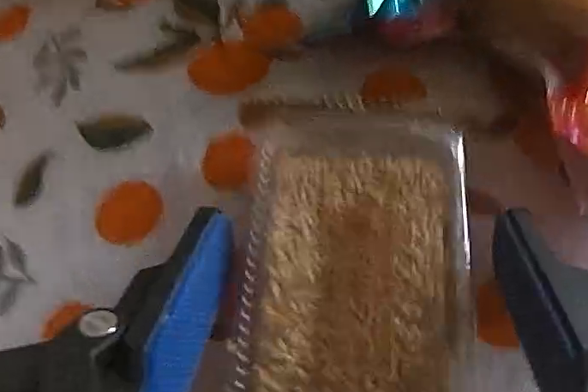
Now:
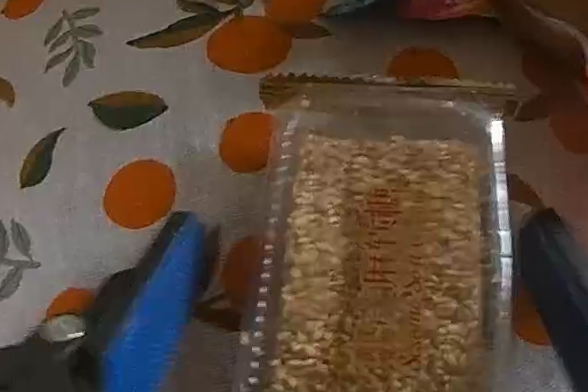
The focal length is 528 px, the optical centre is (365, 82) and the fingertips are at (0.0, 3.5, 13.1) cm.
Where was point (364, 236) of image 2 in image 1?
[337, 251]
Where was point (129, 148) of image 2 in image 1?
[117, 169]
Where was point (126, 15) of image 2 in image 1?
[110, 38]
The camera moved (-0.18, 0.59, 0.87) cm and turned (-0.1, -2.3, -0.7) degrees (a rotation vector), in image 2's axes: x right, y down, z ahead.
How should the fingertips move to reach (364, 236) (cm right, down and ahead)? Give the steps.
Match in image 1: (337, 251)
Lens distortion: too large to triangulate
Depth by eye ≈ 10.1 cm
Right of the camera = (x - centre x) * depth / focal length = (364 - 365) * 10.1 / 528 = 0.0 cm
Down from the camera = (y - centre y) * depth / focal length = (236 - 82) * 10.1 / 528 = 2.9 cm
From the fingertips = (right, down, depth) - fingertips = (0.0, 2.9, 10.1) - (0.0, 3.5, 13.1) = (0.0, -0.6, -3.0) cm
Would the fingertips close on that exact spot? maybe
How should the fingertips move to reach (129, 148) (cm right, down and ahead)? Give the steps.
Match in image 1: (117, 169)
Lens distortion: too large to triangulate
Depth by eye ≈ 13.7 cm
Right of the camera ≈ -6.6 cm
Down from the camera ≈ 1.8 cm
From the fingertips = (right, down, depth) - fingertips = (-6.6, 1.8, 13.7) - (0.0, 3.5, 13.1) = (-6.6, -1.7, 0.6) cm
Would the fingertips close on that exact spot? no
